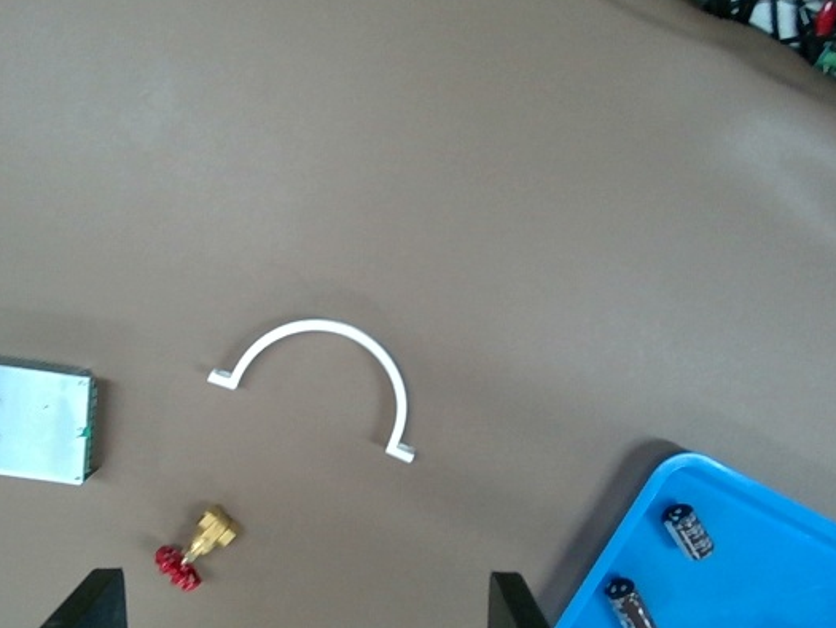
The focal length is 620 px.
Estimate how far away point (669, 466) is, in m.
0.56
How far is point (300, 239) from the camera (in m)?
0.55
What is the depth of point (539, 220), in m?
0.55
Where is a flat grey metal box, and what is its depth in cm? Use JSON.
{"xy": [15, 418], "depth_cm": 53.8}
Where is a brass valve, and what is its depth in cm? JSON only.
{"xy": [210, 533], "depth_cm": 57.5}
